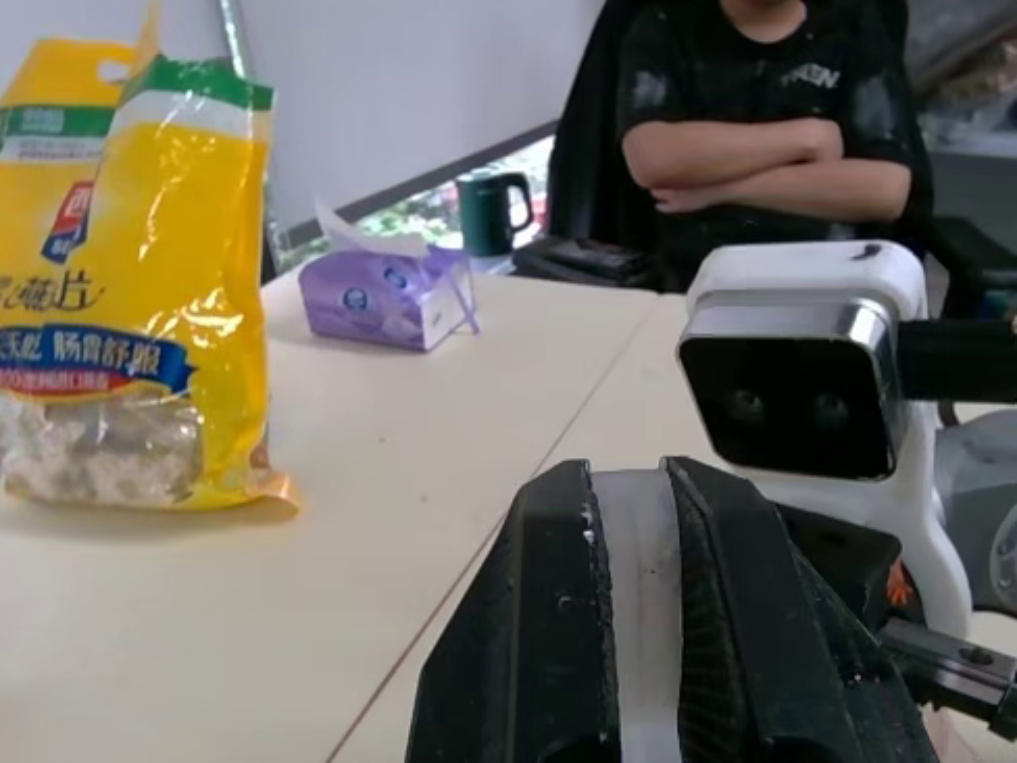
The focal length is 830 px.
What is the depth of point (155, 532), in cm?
45.0
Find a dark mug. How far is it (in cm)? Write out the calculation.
Pixel: (490, 213)
Edge pixels: (495, 174), (495, 257)
Apparent span = 257 - 174 = 83 px
Physical span ≈ 14.7 cm
Distance = focal length * physical span / apparent span = 830 * 14.7 / 83 = 147.0 cm
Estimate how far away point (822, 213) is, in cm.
105.8
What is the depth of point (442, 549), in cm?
44.2
